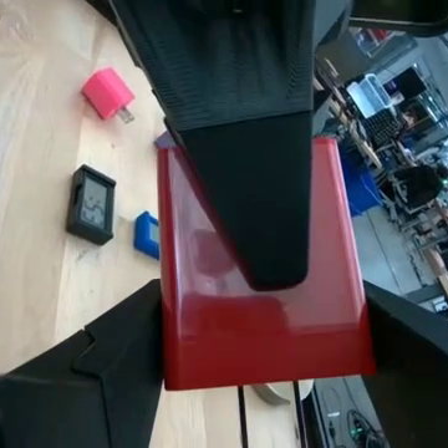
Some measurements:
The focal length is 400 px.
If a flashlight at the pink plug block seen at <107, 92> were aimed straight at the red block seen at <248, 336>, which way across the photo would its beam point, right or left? right
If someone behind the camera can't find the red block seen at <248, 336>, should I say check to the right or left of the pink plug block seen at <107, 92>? right
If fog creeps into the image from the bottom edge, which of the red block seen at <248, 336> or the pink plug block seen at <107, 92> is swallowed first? the red block
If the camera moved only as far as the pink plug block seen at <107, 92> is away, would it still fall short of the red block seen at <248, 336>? no
